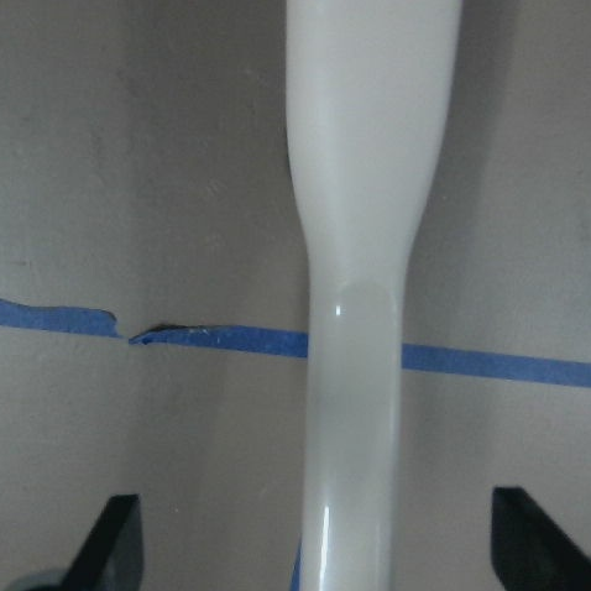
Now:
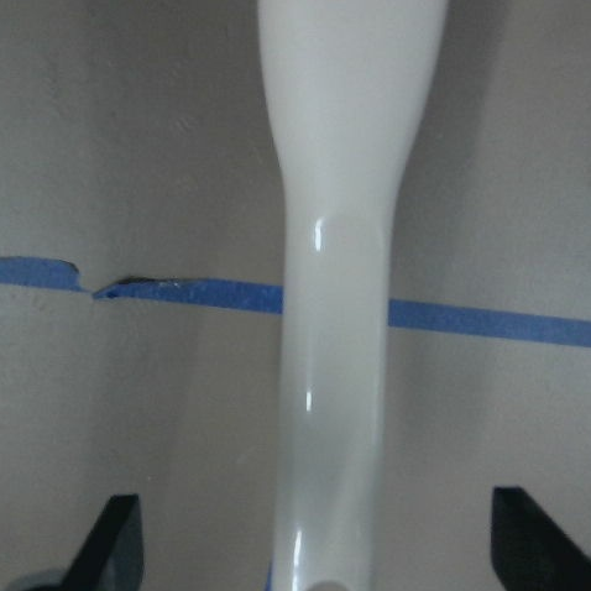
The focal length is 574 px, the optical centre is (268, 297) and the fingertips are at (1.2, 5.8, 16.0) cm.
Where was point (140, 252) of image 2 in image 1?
[172, 302]
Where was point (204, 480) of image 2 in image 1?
[227, 511]
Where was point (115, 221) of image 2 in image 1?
[150, 274]
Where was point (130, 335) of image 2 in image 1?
[162, 377]
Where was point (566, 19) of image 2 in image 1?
[558, 92]
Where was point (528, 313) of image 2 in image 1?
[529, 356]
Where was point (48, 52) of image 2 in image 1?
[93, 128]
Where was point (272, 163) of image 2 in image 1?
[294, 225]
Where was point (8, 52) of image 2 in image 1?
[57, 127]
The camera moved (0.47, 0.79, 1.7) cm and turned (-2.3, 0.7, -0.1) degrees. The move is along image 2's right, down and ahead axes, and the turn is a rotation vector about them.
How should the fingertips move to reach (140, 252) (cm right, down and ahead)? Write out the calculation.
Match in image 1: (172, 302)
Lens distortion: small
With the camera's turn undone = (172, 302) rotated by (2.3, -0.7, 0.1) degrees = (165, 279)
Parallax in y = 279 - 252 = 27 px
Pixels from centre = 279 - 297 = -18 px
Depth = (focal length * move down - pixels from centre * move ahead) / parallax = (574 * 0.79 - (-18) * 1.7) / 27 = (453.46 - (-30.6)) / 27 = 484.06 / 27 = 17.9 cm
Right of the camera = (x - centre x) * depth / focal length = (140 - 268) * 17.9 / 574 = -4.0 cm
Down from the camera = (y - centre y) * depth / focal length = (252 - 297) * 17.9 / 574 = -1.4 cm
From the fingertips = (right, down, depth) - fingertips = (-4.0, -1.4, 17.9) - (1.2, 5.8, 16.0) = (-5.2, -7.2, 1.9) cm
Between the fingers? no
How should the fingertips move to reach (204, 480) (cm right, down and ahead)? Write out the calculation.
Match in image 1: (227, 511)
Lens distortion: small
With the camera's turn undone = (227, 511) rotated by (2.3, -0.7, 0.1) degrees = (220, 485)
Parallax in x = 220 - 204 = 16 px
Pixels from centre = 220 - 268 = -48 px
Depth = (focal length * move right - pixels from centre * move ahead) / parallax = (574 * 0.47 - (-48) * 1.7) / 16 = (269.78 - (-81.6)) / 16 = 351.38 / 16 = 22.0 cm
Right of the camera = (x - centre x) * depth / focal length = (204 - 268) * 22.0 / 574 = -2.5 cm
Down from the camera = (y - centre y) * depth / focal length = (480 - 297) * 22.0 / 574 = 7.0 cm
From the fingertips = (right, down, depth) - fingertips = (-2.5, 7.0, 22.0) - (1.2, 5.8, 16.0) = (-3.7, 1.2, 6.0) cm
Between the fingers? no
